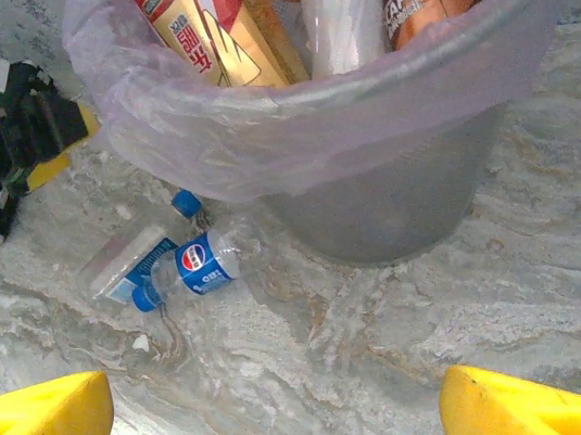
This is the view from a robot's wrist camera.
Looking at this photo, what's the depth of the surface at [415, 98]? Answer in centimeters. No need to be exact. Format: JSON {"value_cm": 18}
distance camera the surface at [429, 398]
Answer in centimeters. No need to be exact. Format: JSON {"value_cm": 36}
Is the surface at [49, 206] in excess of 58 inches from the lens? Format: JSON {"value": false}
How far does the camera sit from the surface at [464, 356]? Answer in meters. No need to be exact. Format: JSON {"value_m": 0.37}
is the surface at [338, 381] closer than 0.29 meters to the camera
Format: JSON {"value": false}
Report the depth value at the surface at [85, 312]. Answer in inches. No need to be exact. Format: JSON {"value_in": 19}
